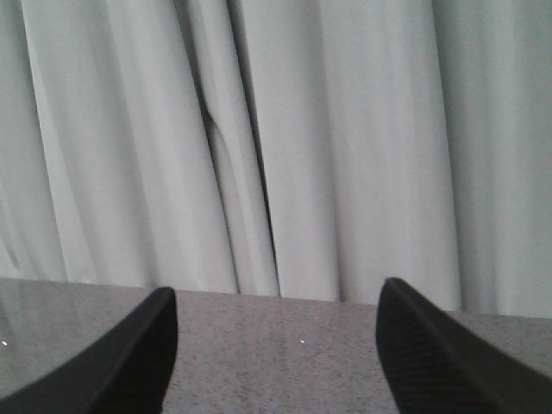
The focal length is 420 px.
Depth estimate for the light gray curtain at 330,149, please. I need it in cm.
Approximately 63 centimeters.
